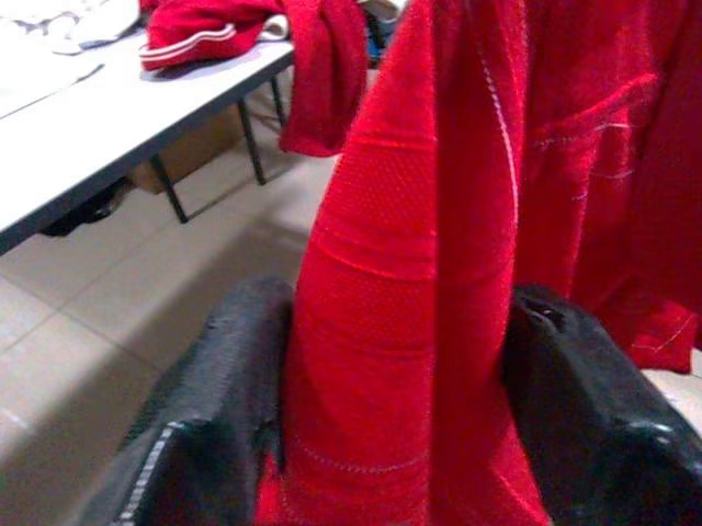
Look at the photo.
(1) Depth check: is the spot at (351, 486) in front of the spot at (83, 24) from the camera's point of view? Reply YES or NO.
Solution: YES
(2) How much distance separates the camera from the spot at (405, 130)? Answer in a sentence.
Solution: The camera is 63 mm from the spot at (405, 130).
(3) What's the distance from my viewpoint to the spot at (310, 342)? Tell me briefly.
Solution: About 75 mm.
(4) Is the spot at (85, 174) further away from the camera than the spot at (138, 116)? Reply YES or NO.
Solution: NO
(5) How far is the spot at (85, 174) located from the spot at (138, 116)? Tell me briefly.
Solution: roughly 95 mm
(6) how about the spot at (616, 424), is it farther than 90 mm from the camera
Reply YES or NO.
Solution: NO
